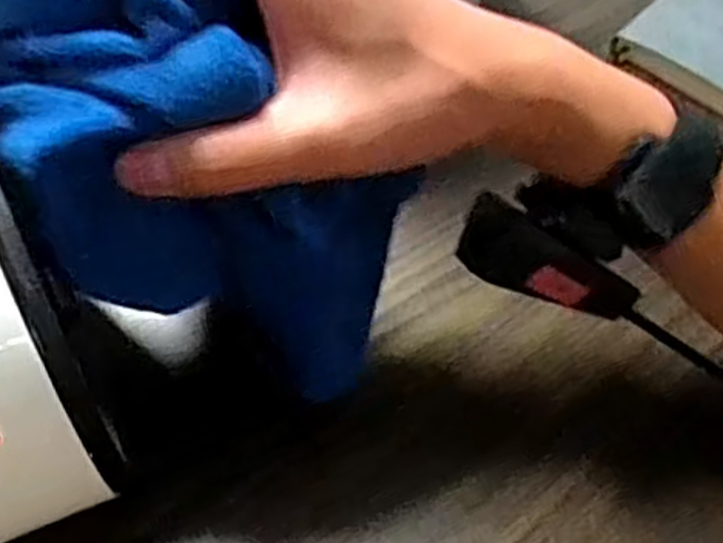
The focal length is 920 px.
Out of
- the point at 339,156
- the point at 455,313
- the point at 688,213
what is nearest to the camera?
the point at 339,156

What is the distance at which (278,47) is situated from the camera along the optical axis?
0.901ft

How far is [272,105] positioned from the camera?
0.273 m

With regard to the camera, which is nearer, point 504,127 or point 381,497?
point 504,127

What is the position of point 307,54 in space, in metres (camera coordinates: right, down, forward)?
(-0.016, -0.064, 0.275)

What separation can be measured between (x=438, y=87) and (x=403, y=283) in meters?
0.154

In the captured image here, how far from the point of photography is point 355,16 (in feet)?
0.893

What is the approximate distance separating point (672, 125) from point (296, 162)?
13.0cm

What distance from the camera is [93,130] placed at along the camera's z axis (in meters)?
0.256

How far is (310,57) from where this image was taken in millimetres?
275

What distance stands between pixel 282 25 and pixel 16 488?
0.524 feet

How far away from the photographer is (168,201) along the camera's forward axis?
27.9cm

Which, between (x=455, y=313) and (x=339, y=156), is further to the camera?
(x=455, y=313)

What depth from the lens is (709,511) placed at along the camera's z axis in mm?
372

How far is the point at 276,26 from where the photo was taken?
0.273 m

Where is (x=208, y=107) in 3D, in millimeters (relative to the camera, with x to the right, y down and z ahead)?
(-43, -46, 261)

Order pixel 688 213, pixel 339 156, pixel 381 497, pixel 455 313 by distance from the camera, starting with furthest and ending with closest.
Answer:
pixel 455 313 → pixel 381 497 → pixel 688 213 → pixel 339 156

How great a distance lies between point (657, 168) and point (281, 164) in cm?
12.4

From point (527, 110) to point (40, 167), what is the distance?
148 millimetres

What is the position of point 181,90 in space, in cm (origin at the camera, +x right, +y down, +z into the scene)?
(-5.0, -5.0, 25.6)

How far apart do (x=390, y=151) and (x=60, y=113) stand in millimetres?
96

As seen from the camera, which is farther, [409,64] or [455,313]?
[455,313]

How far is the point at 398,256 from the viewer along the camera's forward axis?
17.08 inches
